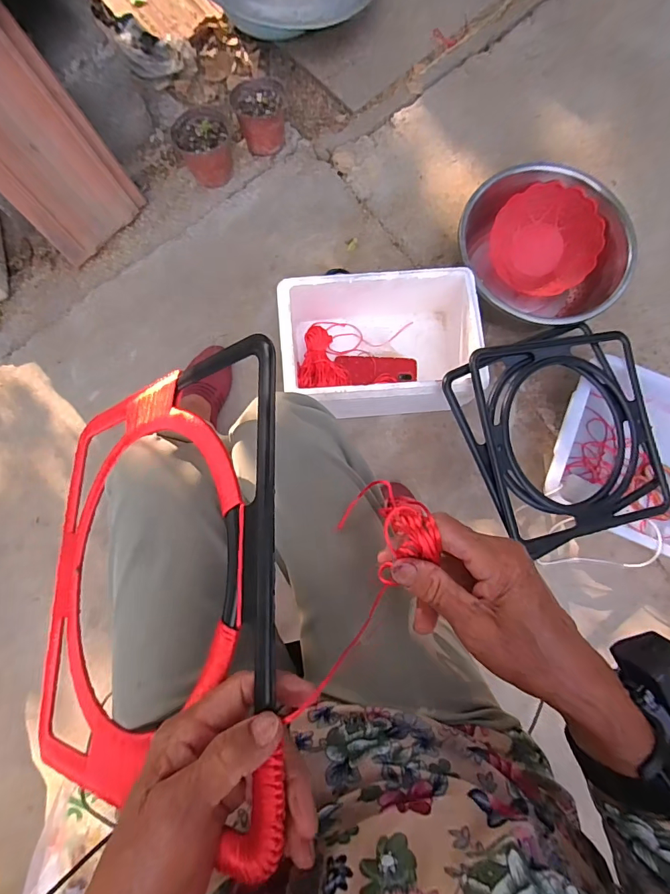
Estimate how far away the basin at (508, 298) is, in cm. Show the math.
Opposite edges: (458, 241), (636, 241)
Physical size ≈ 34.5 cm
Size in the image = 636 - 458 = 178 px
Focal length ≈ 430 px
Distance from the camera = focal length · physical size / size in the image = 430 · 34.5 / 178 = 83.3 cm
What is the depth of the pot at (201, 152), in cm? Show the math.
Opposite edges: (206, 106), (207, 188)
Physical size ≈ 17.3 cm
Size in the image = √((207 - 206)² + (188 - 106)²) = 82 px
Distance from the camera = focal length · physical size / size in the image = 430 · 17.3 / 82 = 90.7 cm
